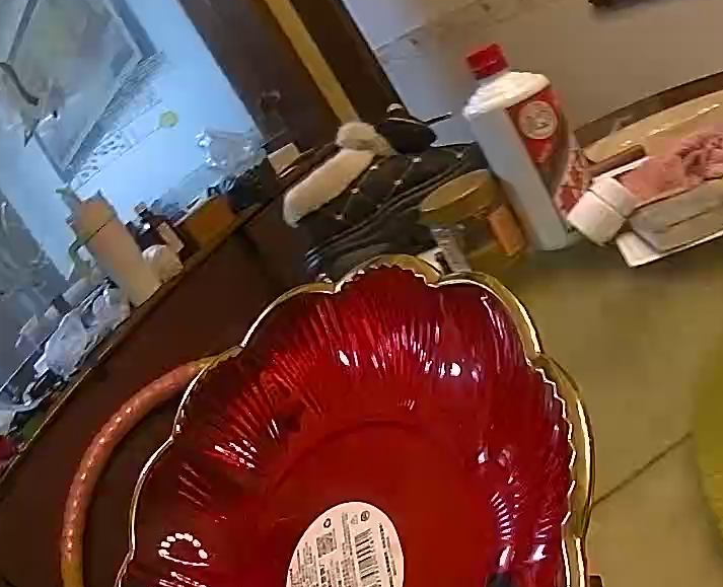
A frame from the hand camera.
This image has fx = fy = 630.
Operator: Which of these is closer to the viewer: pixel x=254, y=91 or pixel x=175, y=202?
Robot: pixel x=175, y=202
Operator: Next: pixel x=104, y=189 or pixel x=87, y=137, which is closer to the camera?
Robot: pixel x=104, y=189
Operator: Say the depth of pixel x=362, y=357.
Robot: 0.18 m
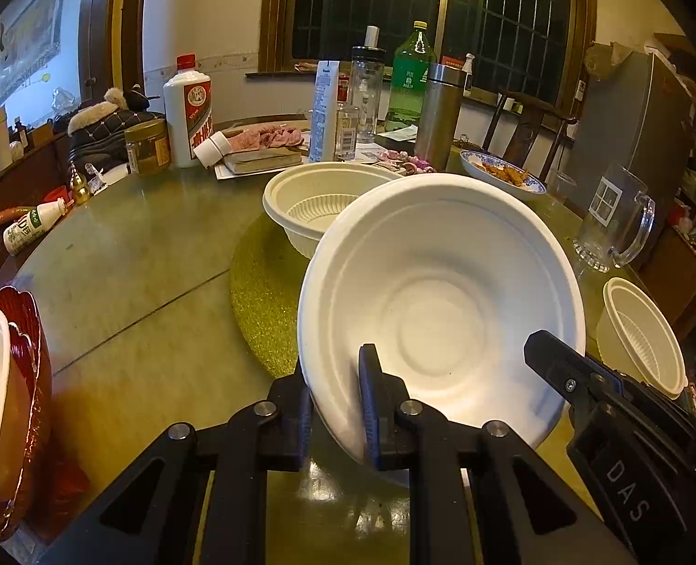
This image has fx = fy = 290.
Operator: Which of these is closer to the viewer: pixel x=146, y=286 or pixel x=321, y=62?
Robot: pixel x=146, y=286
Operator: Next: pixel x=290, y=330 or pixel x=510, y=73, which is closer to the camera?
Robot: pixel x=290, y=330
Operator: Say the depth of pixel x=236, y=157.
Robot: 0.36 m
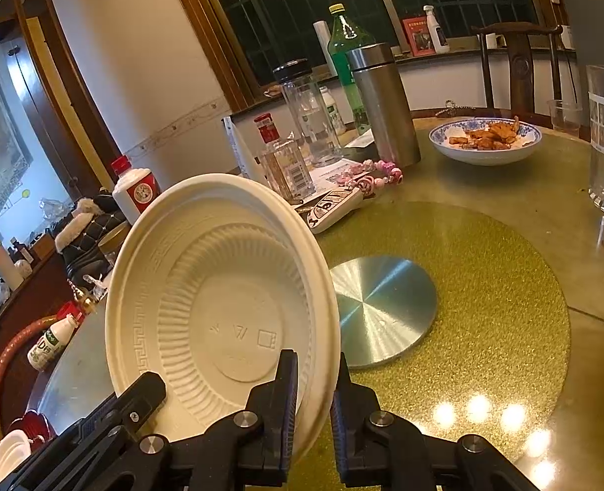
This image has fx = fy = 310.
Operator: Which of these is closer to the viewer: pixel x=161, y=321 or pixel x=271, y=33?
Robot: pixel x=161, y=321
Operator: Next: pixel x=355, y=62 or pixel x=147, y=399, which is closer to the camera?
Robot: pixel x=147, y=399
Operator: Say the depth of pixel x=209, y=360.
Robot: 0.17 m
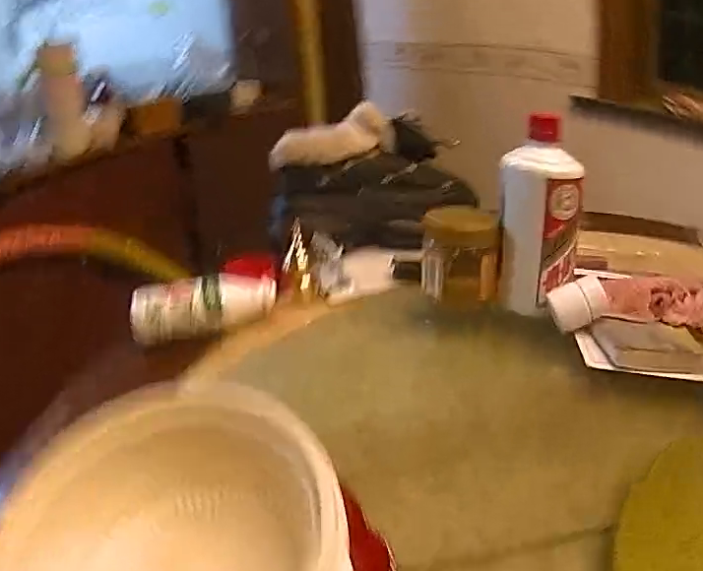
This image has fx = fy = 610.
Operator: Which of these is closer to the viewer: pixel x=419, y=430 or pixel x=414, y=209?
Robot: pixel x=419, y=430
Operator: Next: pixel x=377, y=90 or pixel x=493, y=407, which is closer to the camera?
Robot: pixel x=493, y=407
Operator: Say the depth of pixel x=5, y=530.
Robot: 0.20 m
